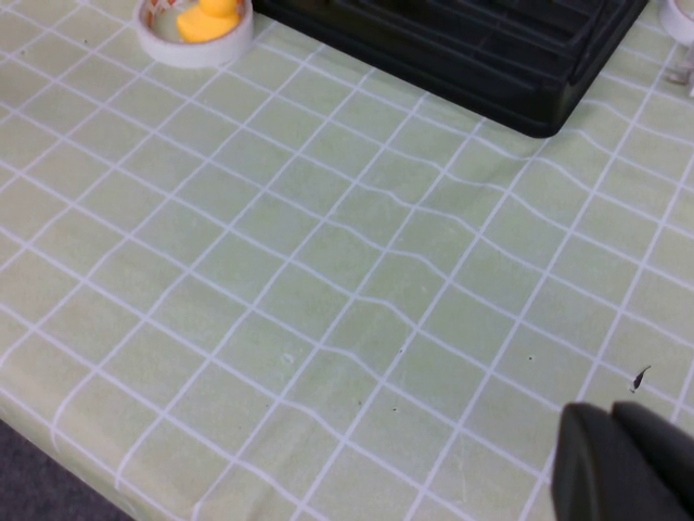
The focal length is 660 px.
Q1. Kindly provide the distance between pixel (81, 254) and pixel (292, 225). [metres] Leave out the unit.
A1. 0.133

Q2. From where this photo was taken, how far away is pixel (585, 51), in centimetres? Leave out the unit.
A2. 44.0

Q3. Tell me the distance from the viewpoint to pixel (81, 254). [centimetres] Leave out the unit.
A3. 41.7

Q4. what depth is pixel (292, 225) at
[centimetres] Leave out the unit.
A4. 43.4

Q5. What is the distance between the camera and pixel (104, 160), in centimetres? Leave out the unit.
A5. 45.8

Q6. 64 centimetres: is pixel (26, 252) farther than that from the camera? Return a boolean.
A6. false

